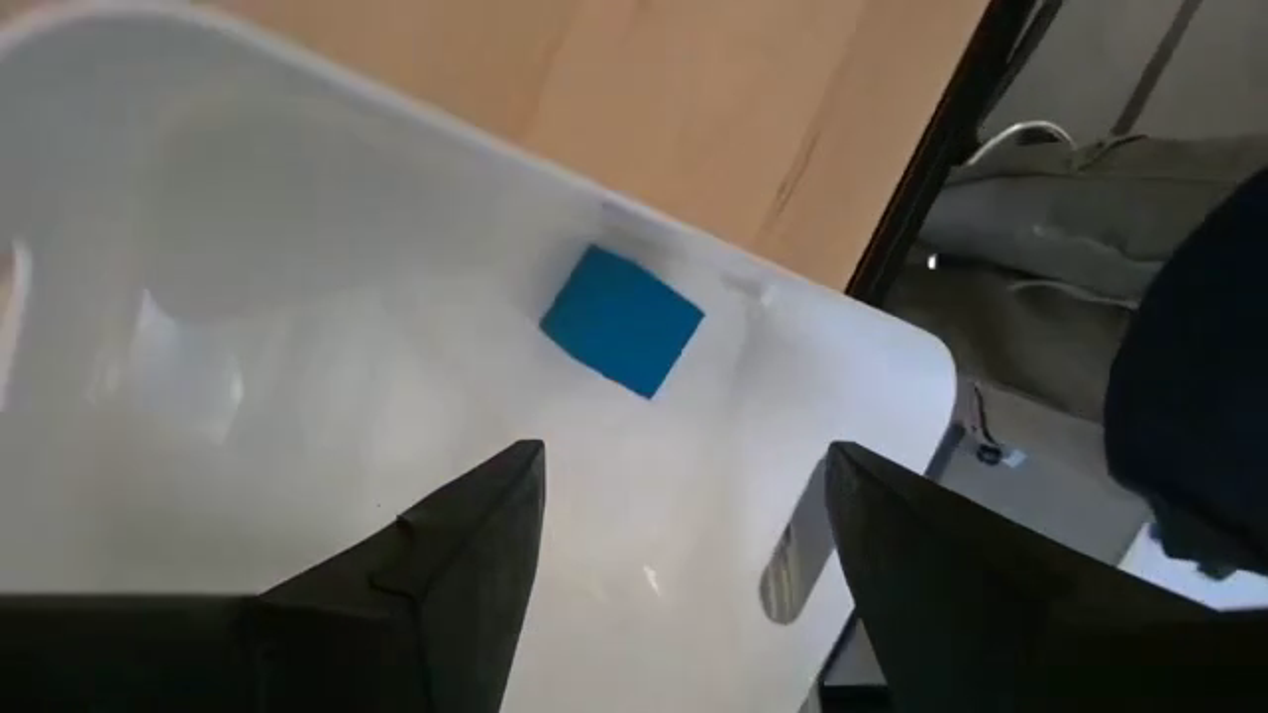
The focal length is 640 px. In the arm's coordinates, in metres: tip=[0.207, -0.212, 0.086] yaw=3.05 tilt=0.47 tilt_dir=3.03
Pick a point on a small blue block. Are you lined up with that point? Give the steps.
Small blue block: at (623, 323)
Spot straight below the gripper: (525, 324)
Error right in the picture ~ 0.022 m
Error up in the picture ~ 0.003 m
Picture right, in the arm's axes = (cos(yaw), sin(yaw)) = (cos(3.05), sin(3.05)) = (-0.996, 0.091)
Picture up, in the arm's axes = (-sin(yaw), cos(yaw)) = (-0.091, -0.996)
Move = error right * picture right + error up * picture up = 0.022 * (-0.996, 0.091) + 0.003 * (-0.091, -0.996) = (-0.022, -0.001) m
Target = tip + move = (0.207, -0.212) + (-0.022, -0.001) = (0.185, -0.213) m
Distance to move = sqrt((-0.022)**2 + (-0.001)**2) = 0.022 m
Lined up (within 0.02 m)? 0.022 >= 0.02, so no
